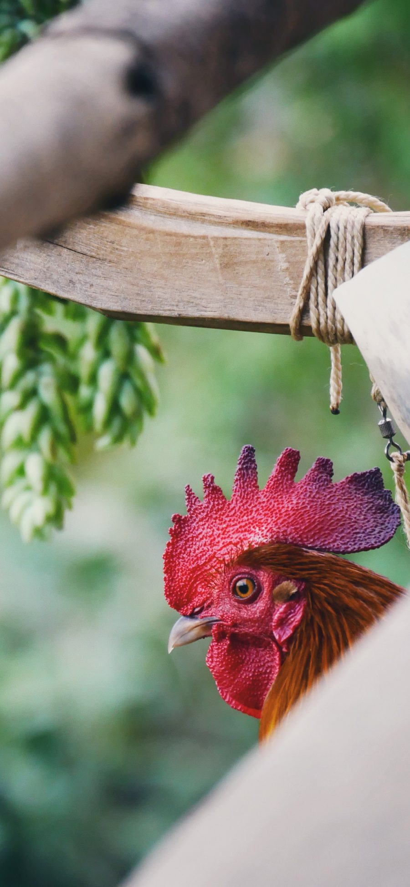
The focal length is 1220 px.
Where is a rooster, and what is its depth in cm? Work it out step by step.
Location: (279, 576)
Opposite edges: (225, 699), (329, 462)
Apparent size = sqrt((329 - 225)^2 + (699 - 462)^2) = 259 px
Real size ≈ 12.8 cm
Distance from the camera = focal length * real size / apparent size = 1220 * 12.8 / 259 = 60.3 cm
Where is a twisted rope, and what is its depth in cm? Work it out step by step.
Location: (332, 268)
Opposite edges: (332, 412), (337, 191)
Apparent size = sqrt((337 - 332)^2 + (412 - 191)^2) = 221 px
Real size ≈ 9.6 cm
Distance from the camera = focal length * real size / apparent size = 1220 * 9.6 / 221 = 53.0 cm
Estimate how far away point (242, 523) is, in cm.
61.7
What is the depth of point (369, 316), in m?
0.480
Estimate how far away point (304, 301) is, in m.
0.536
